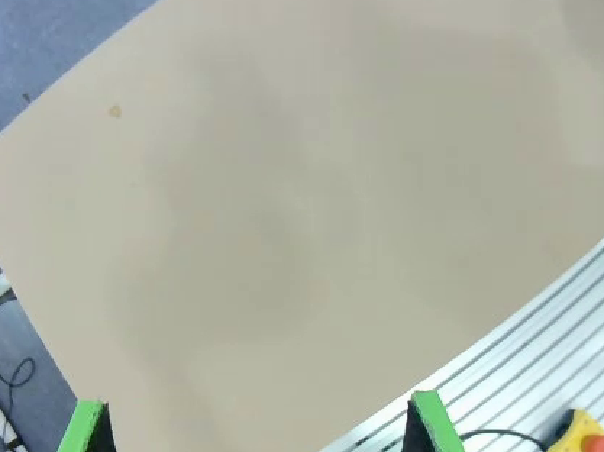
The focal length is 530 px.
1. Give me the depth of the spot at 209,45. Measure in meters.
Depth: 0.650 meters.
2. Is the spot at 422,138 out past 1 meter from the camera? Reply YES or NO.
NO
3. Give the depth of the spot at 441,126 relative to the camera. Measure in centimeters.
Estimated at 61.5 centimeters.
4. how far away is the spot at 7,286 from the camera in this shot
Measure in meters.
Estimated at 1.539 meters.
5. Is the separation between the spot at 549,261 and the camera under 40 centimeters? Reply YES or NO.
NO
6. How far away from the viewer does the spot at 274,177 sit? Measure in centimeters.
Close to 62.4 centimeters.
